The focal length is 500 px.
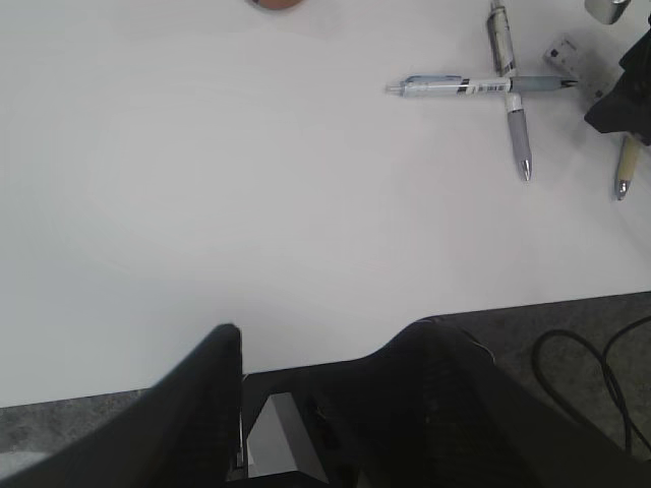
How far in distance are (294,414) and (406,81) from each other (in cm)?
68.0

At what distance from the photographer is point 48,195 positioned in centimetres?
31.8

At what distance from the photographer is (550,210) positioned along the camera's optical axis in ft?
1.327

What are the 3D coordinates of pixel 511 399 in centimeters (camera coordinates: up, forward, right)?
(-2.9, 8.4, 3.1)

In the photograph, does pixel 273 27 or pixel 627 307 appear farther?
pixel 627 307

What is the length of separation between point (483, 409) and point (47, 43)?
0.348m

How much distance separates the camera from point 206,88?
1.131ft

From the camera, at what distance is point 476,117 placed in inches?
15.51

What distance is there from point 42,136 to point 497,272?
333 mm

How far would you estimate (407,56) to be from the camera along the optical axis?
384 millimetres

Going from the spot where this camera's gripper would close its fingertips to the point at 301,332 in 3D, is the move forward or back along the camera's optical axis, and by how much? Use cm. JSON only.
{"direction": "forward", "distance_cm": 23.0}

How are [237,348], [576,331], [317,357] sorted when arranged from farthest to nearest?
[576,331] > [317,357] > [237,348]

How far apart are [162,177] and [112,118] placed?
0.161 ft

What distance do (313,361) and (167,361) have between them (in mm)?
98

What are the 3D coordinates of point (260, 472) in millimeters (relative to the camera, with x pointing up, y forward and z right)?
(-428, 882, -115)

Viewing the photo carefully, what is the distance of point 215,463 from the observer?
0.097 m

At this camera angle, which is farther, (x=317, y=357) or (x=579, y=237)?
(x=579, y=237)

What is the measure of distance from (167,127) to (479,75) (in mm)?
242

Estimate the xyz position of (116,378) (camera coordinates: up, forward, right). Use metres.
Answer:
(-0.096, 0.321, -0.134)

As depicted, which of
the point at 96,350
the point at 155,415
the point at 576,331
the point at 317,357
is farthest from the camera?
the point at 576,331

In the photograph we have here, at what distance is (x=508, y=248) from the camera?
1.290ft

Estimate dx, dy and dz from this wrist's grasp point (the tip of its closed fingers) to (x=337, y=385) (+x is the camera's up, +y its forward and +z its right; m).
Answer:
(-0.249, 0.770, 0.017)

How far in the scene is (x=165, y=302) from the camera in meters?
0.330

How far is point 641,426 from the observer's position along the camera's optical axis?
4.539 ft

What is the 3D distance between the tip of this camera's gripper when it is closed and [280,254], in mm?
233

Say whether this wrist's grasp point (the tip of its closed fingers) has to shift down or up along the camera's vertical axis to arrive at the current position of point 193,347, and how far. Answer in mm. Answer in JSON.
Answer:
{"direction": "down", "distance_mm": 47}

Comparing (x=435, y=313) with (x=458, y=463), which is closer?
(x=458, y=463)
